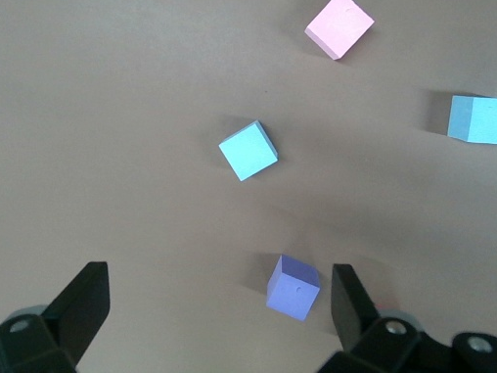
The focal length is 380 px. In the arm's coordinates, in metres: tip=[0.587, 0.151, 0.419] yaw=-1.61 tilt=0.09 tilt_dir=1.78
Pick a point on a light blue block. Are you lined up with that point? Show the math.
Light blue block: at (248, 150)
Where the gripper would land: (259, 158)
Error right in the image ≈ -0.015 m
Error up in the image ≈ 0.011 m
Image right, in the arm's axes = (cos(yaw), sin(yaw)) = (cos(-1.61), sin(-1.61)) = (-0.039, -0.999)
Image up, in the arm's axes = (-sin(yaw), cos(yaw)) = (0.999, -0.039)
Move = error right · image right + error up · image up = -0.015 · (-0.039, -0.999) + 0.011 · (0.999, -0.039) = (0.012, 0.015) m
Goal = tip + move = (0.587, 0.151) + (0.012, 0.015) = (0.599, 0.166) m
Length of the move = √(0.012² + 0.015²) = 0.019 m
Lined up (within 0.02 m)? 0.019 < 0.02, so yes
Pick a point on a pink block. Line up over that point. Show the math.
Pink block: at (337, 27)
Where the gripper would land: (259, 158)
Error right in the image ≈ 0.103 m
Error up in the image ≈ 0.172 m
Image right, in the arm's axes = (cos(yaw), sin(yaw)) = (cos(-1.61), sin(-1.61)) = (-0.039, -0.999)
Image up, in the arm's axes = (-sin(yaw), cos(yaw)) = (0.999, -0.039)
Move = error right · image right + error up · image up = 0.103 · (-0.039, -0.999) + 0.172 · (0.999, -0.039) = (0.168, -0.110) m
Goal = tip + move = (0.587, 0.151) + (0.168, -0.110) = (0.755, 0.041) m
Length of the move = √(0.168² + (-0.110)²) = 0.201 m
Lined up before the move (within 0.02 m)? 0.201 ≥ 0.02, so no
